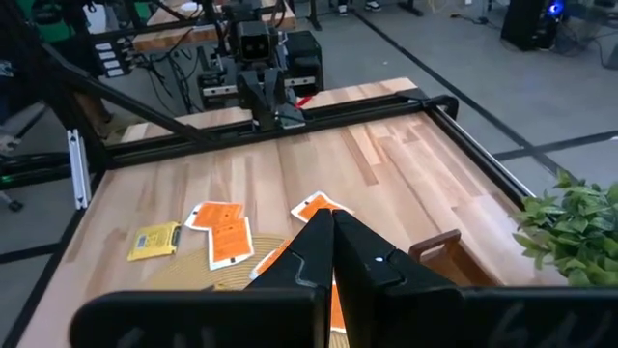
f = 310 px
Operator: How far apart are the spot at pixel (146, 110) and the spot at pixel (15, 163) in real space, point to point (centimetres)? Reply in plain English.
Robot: The segment joining the spot at pixel (146, 110) and the spot at pixel (15, 163) has a length of 35.7 centimeters.
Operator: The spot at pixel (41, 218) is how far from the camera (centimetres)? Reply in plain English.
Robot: The camera is separated from the spot at pixel (41, 218) by 184.1 centimeters.
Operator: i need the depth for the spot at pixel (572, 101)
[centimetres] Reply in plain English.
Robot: The camera is separated from the spot at pixel (572, 101) by 225.8 centimeters.
